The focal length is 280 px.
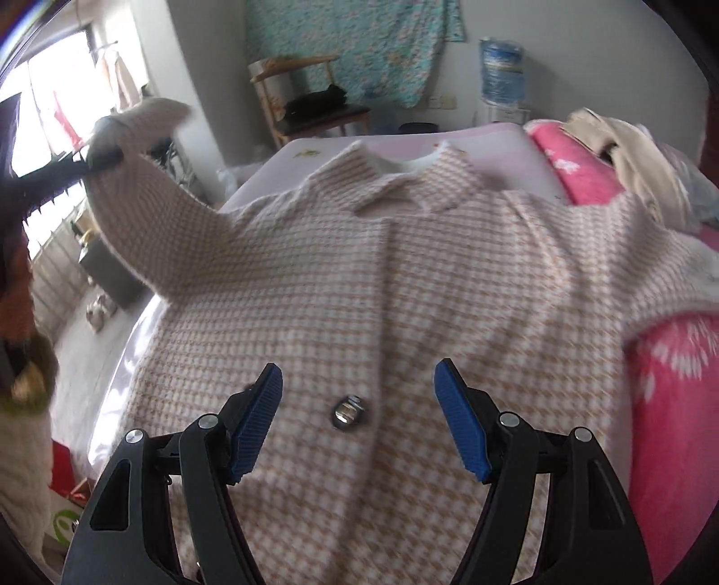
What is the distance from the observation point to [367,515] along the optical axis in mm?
139

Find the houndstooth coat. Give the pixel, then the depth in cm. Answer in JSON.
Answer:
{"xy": [405, 288], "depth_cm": 25.1}

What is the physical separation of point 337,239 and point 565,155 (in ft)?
1.413

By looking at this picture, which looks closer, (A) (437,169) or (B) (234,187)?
(A) (437,169)

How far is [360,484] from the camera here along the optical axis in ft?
0.501

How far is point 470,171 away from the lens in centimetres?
30.9

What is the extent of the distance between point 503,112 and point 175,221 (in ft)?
5.267

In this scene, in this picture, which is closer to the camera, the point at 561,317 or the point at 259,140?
the point at 561,317

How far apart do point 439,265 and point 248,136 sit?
1690mm

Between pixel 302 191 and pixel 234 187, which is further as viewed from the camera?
pixel 234 187

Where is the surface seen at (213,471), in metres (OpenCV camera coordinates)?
(-0.036, 0.044, 0.053)

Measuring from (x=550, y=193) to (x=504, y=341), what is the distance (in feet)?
0.809

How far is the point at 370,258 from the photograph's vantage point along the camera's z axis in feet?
0.900

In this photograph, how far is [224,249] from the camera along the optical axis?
0.344 m

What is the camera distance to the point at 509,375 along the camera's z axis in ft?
0.580

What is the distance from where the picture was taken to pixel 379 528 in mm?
133

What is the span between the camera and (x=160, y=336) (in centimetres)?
26.8

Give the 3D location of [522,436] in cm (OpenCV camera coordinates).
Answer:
(4.8, 4.0, 6.2)
